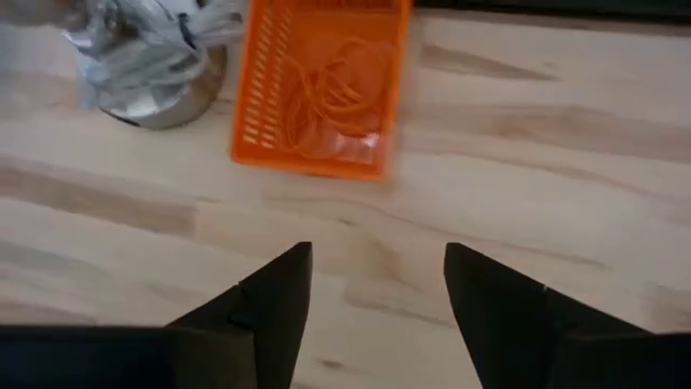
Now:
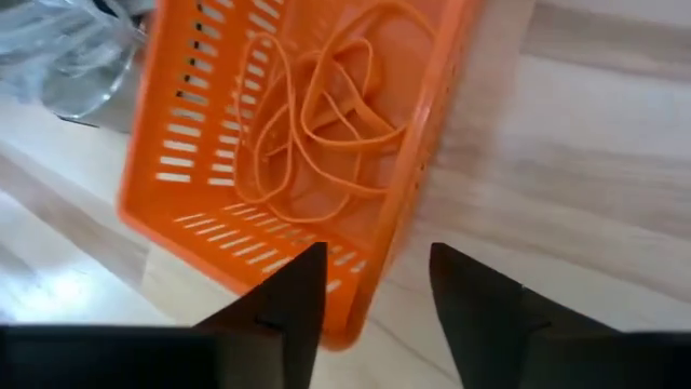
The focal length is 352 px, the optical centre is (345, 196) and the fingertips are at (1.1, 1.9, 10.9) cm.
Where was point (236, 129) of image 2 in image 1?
[273, 113]
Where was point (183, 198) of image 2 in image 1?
[255, 150]
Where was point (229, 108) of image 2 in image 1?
[270, 100]
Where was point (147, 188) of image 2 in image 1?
[241, 143]
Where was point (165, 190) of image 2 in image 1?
[247, 146]
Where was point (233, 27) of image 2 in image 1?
[270, 54]
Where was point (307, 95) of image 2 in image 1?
[317, 88]
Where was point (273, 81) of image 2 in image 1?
[290, 84]
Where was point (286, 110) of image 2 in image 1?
[307, 97]
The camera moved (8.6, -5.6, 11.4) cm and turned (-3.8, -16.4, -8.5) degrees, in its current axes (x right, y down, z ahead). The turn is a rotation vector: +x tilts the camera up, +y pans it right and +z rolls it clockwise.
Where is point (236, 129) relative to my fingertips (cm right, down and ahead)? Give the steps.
Match in image 1: (273, 113)
Lens distortion: small
Without the rotation = (273, 113) rotated by (3.8, 16.4, 8.5) degrees = (389, 87)
Parallax in x = 389 - 236 = 153 px
Pixels from centre = 389 - 345 = 44 px
Depth = (focal length · move right - pixels from centre · move ahead) / parallax = (352 · 8.6 - 44 · 11.4) / 153 = (3027.2 - 501.6) / 153 = 2525.6 / 153 = 16.5 cm
Right of the camera = (x - centre x) · depth / focal length = (236 - 345) · 16.5 / 352 = -5.1 cm
Down from the camera = (y - centre y) · depth / focal length = (129 - 196) · 16.5 / 352 = -3.1 cm
From the fingertips = (right, down, depth) - fingertips = (-5.1, -3.1, 16.5) - (1.1, 1.9, 10.9) = (-6.2, -5.0, 5.6) cm
Between the fingers? no
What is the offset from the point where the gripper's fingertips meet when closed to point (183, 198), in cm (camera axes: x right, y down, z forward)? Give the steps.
Match in image 1: (255, 150)
Lens distortion: small
Without the rotation = (255, 150) rotated by (3.8, 16.4, 8.5) degrees = (366, 122)
Parallax in x = 366 - 183 = 183 px
Pixels from centre = 366 - 345 = 21 px
Depth = (focal length · move right - pixels from centre · move ahead) / parallax = (352 · 8.6 - 21 · 11.4) / 183 = (3027.2 - 239.4) / 183 = 2787.8 / 183 = 15.2 cm
Right of the camera = (x - centre x) · depth / focal length = (183 - 345) · 15.2 / 352 = -7.0 cm
Down from the camera = (y - centre y) · depth / focal length = (198 - 196) · 15.2 / 352 = 0.1 cm
From the fingertips = (right, down, depth) - fingertips = (-7.0, 0.1, 15.2) - (1.1, 1.9, 10.9) = (-8.1, -1.8, 4.3) cm
Between the fingers? no
